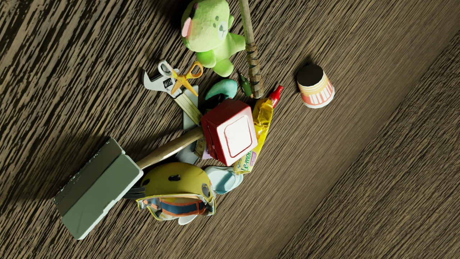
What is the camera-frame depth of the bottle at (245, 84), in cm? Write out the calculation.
Edge pixels: (241, 73), (248, 96)
Actual size across the line of sight ≈ 7.2 cm
Size in the image = √((248 − 241)² + (96 − 73)²) = 24 px
Focal length ≈ 330 px
Distance = focal length × actual size / size in the image = 330 × 7.2 / 24 = 99.0 cm
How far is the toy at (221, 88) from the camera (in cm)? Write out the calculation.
Edge pixels: (207, 93), (236, 91)
Actual size across the line of sight ≈ 8.4 cm
Size in the image = √((236 − 207)² + (93 − 91)²) = 29 px
Distance = focal length × actual size / size in the image = 330 × 8.4 / 29 = 95.6 cm
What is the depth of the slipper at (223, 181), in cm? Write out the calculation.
Edge pixels: (207, 175), (243, 175)
Actual size across the line of sight ≈ 13.2 cm
Size in the image = 243 − 207 = 36 px
Distance = focal length × actual size / size in the image = 330 × 13.2 / 36 = 121.0 cm
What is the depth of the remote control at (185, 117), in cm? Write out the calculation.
Edge pixels: (193, 85), (192, 128)
Actual size across the line of sight ≈ 11.5 cm
Size in the image = √((193 − 192)² + (128 − 85)²) = 43 px
Distance = focal length × actual size / size in the image = 330 × 11.5 / 43 = 88.3 cm
